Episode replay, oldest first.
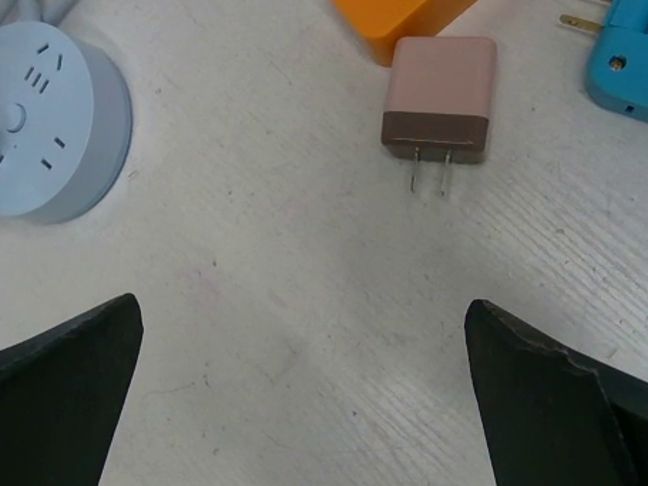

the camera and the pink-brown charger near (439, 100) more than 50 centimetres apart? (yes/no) No.
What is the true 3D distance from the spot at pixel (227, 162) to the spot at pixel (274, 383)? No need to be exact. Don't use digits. Eleven centimetres.
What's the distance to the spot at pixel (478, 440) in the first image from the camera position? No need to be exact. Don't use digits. Twenty-three centimetres.
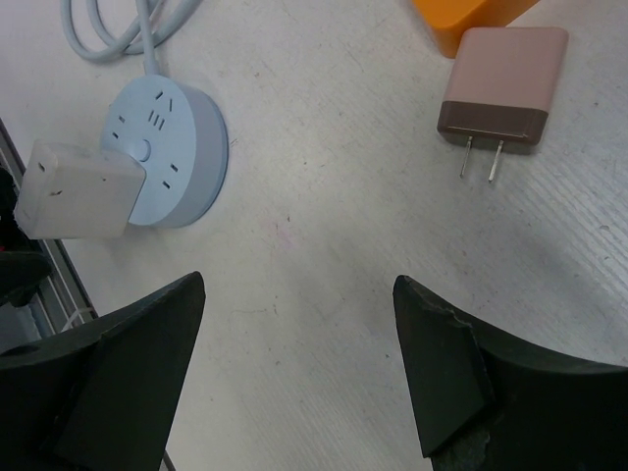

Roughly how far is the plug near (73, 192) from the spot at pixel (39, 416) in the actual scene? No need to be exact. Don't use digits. Twenty centimetres.
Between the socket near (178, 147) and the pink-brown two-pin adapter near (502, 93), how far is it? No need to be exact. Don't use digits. Eighteen centimetres.
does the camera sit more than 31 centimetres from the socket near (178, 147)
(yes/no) No.
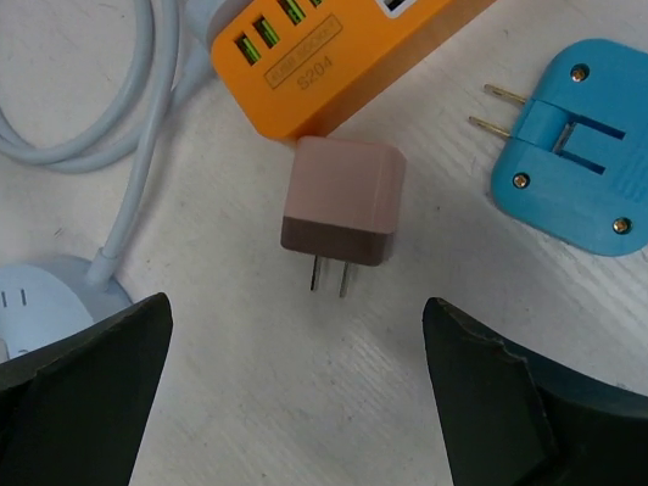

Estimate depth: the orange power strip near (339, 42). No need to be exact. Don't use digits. Seventeen centimetres.
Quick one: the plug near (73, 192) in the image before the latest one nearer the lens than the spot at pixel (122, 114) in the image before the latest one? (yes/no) Yes.
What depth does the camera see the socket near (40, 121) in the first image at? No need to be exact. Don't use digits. Twenty-eight centimetres.
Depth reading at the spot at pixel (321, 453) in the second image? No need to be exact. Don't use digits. Twenty-two centimetres.
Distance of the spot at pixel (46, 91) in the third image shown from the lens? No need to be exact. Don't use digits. Twenty-five centimetres.
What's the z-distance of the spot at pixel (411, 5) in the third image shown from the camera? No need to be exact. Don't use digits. Sixteen centimetres.
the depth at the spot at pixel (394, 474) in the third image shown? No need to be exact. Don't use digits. Twenty-one centimetres.
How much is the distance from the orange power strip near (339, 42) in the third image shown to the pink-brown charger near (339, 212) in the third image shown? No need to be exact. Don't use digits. Six centimetres.
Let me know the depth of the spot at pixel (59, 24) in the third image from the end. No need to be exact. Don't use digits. Thirty-one centimetres.
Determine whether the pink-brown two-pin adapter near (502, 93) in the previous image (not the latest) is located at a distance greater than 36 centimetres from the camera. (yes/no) No.
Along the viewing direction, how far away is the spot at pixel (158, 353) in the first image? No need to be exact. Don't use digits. Twenty-eight centimetres.
